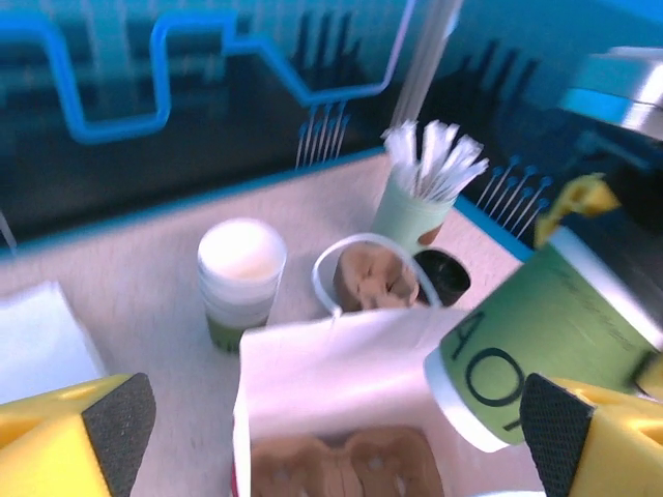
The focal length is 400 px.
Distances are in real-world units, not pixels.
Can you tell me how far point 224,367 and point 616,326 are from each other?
1.457 ft

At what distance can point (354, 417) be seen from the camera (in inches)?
16.49

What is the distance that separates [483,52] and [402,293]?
0.521m

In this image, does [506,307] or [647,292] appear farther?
[506,307]

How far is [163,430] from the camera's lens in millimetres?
442

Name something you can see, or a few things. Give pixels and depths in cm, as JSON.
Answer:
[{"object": "takeout coffee", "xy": [539, 342], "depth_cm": 17.7}]

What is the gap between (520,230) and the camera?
32.63 inches

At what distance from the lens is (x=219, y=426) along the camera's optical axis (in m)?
0.457

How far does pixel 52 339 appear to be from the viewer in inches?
16.82

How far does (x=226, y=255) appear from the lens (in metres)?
0.424

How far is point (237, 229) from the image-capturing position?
43.8cm

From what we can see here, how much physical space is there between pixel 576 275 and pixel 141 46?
55.9cm

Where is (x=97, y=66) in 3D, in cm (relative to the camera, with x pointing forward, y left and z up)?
(49.6, 29.1, 22.5)

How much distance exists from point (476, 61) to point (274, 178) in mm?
458

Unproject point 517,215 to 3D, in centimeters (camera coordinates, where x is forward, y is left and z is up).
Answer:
(82.3, -38.1, 6.6)

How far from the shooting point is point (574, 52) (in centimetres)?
65.4

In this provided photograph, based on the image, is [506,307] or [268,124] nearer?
[506,307]

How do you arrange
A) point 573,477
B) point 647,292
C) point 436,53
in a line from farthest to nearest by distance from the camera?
point 436,53, point 647,292, point 573,477
